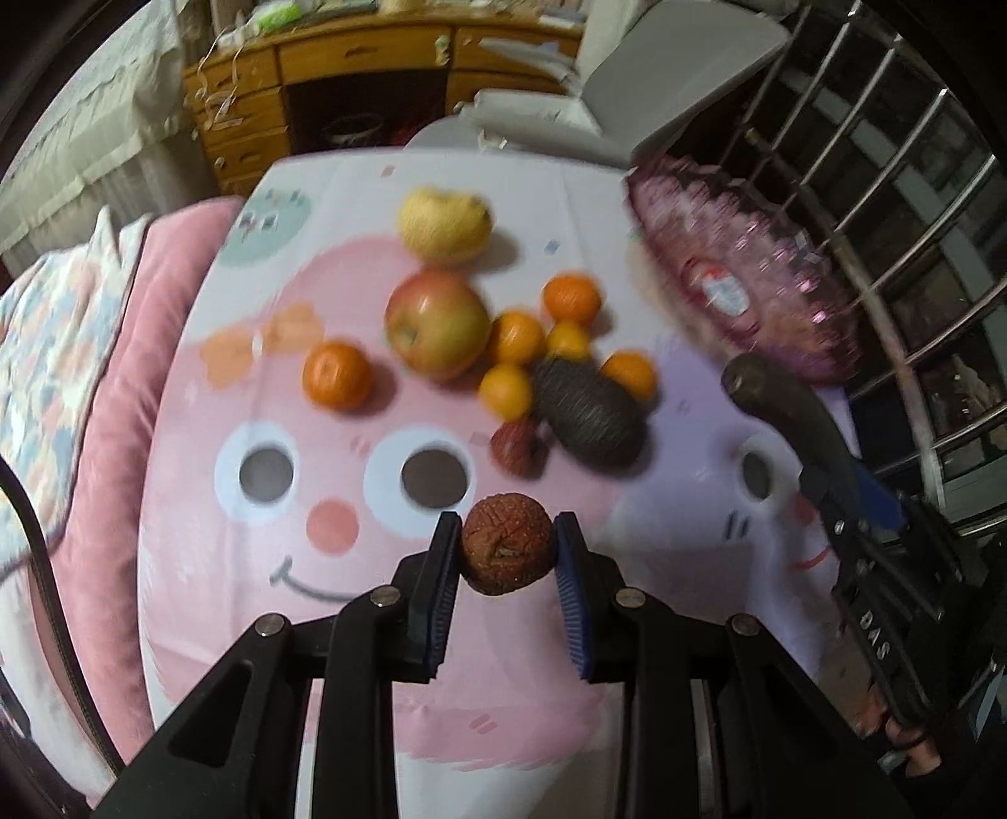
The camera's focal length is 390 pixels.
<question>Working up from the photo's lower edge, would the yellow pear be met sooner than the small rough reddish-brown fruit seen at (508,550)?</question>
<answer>no</answer>
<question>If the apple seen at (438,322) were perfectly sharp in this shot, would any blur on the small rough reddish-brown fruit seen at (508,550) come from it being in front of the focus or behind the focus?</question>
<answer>in front of the focus</answer>
